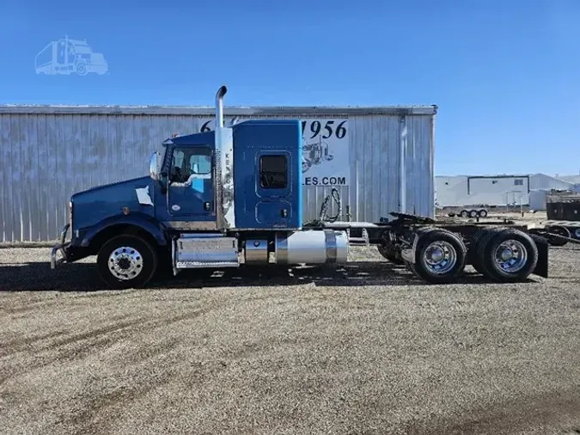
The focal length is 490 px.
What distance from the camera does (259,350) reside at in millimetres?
5062

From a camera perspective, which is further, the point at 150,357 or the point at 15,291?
the point at 15,291

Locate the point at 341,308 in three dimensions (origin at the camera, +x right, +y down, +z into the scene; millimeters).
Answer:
(730, 1283, 6914)

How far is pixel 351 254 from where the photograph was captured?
512 inches

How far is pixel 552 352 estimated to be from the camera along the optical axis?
491cm

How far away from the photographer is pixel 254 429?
133 inches

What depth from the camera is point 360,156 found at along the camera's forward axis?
15055 mm

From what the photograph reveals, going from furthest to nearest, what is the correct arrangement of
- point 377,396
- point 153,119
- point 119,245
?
point 153,119
point 119,245
point 377,396

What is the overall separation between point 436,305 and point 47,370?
5022mm

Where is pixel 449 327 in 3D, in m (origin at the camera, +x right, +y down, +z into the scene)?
(1.93, 1.32, 5.88)

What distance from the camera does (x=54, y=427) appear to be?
11.3ft

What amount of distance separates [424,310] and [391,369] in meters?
2.42

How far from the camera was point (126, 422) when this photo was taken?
3488 millimetres

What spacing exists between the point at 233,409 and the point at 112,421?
86cm

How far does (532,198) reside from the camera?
4925cm

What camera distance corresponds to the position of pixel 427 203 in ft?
49.4

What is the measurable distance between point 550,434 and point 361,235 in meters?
6.60

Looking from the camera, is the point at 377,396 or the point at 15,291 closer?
the point at 377,396

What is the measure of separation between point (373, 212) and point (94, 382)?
1174 cm

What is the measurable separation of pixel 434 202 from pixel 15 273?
11.4 metres

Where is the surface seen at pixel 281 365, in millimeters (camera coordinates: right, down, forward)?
(-81, 1398, 4605)

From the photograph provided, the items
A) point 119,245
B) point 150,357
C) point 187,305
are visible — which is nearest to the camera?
point 150,357

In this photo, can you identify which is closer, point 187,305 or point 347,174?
point 187,305
